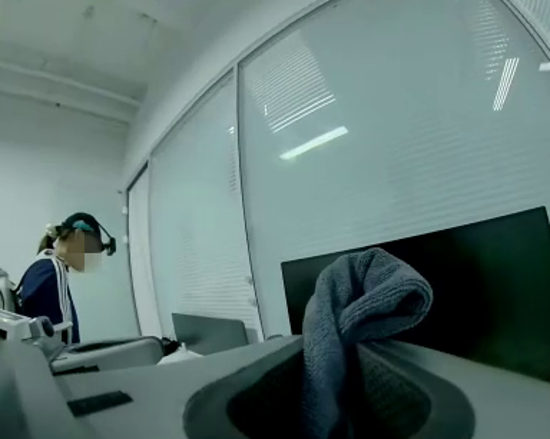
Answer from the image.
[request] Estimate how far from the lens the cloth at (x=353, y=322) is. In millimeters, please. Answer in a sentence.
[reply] The range from the camera to the cloth at (x=353, y=322) is 83 millimeters.
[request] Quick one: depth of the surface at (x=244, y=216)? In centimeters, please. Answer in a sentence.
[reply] Seen from the camera, the surface at (x=244, y=216) lies at a depth of 99 centimeters.
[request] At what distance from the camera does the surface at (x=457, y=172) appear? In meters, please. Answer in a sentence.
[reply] The surface at (x=457, y=172) appears at a camera distance of 0.45 meters.
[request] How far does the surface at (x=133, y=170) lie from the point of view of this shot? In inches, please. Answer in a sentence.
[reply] In this image, the depth of the surface at (x=133, y=170) is roughly 94 inches.
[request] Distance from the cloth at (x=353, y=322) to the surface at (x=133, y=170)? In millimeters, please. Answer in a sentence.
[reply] In the real scene, the surface at (x=133, y=170) and the cloth at (x=353, y=322) are separated by 2902 millimeters, point to point.
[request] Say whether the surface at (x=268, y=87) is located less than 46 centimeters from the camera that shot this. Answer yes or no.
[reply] no
